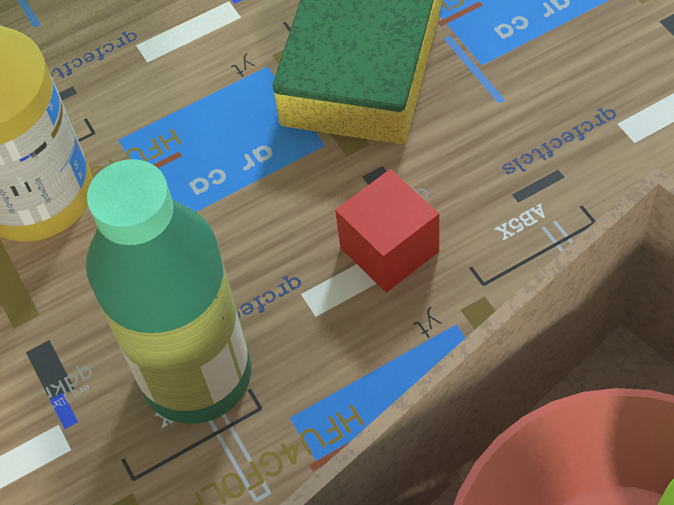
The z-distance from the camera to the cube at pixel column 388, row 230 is 588 mm.
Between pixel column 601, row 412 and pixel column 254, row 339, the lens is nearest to pixel column 601, row 412.
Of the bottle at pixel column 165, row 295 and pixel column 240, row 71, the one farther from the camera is pixel column 240, row 71.
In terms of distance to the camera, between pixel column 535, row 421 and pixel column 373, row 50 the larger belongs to pixel column 373, row 50.
